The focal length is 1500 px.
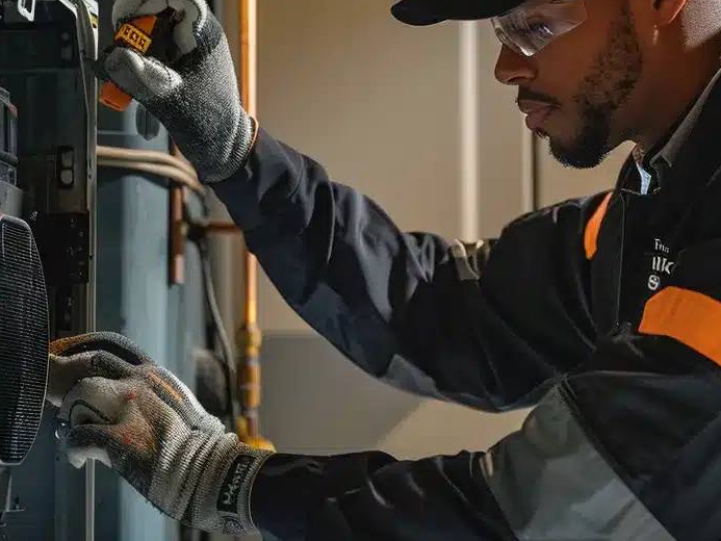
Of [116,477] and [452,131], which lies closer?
[116,477]

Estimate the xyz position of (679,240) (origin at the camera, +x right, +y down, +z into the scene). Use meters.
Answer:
(0.32, -0.03, 1.48)

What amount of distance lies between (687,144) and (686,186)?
0.15ft

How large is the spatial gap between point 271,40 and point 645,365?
167 cm

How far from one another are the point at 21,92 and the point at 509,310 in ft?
2.32

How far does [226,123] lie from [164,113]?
0.08 metres

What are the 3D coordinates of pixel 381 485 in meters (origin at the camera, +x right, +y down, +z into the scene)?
(0.02, 0.20, 1.40)

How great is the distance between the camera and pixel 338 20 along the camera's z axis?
2850mm

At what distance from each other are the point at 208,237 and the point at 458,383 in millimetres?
783

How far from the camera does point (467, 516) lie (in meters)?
1.38

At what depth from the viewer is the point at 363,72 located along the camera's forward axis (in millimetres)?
2838

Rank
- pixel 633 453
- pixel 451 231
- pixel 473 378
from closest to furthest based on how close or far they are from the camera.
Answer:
1. pixel 633 453
2. pixel 473 378
3. pixel 451 231

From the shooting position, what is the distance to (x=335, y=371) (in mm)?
2809

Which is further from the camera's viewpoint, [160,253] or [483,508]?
[160,253]

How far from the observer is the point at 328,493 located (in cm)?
141

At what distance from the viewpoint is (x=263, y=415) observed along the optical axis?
9.24 ft

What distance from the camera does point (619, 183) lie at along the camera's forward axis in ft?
6.03

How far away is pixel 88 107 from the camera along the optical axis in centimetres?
165

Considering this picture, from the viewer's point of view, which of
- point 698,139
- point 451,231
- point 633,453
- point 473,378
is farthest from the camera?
point 451,231

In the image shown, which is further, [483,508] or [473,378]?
[473,378]

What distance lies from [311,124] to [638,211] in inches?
48.9

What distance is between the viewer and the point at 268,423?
281 centimetres

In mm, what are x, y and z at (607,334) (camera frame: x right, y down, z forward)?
(291, 75, 1773)
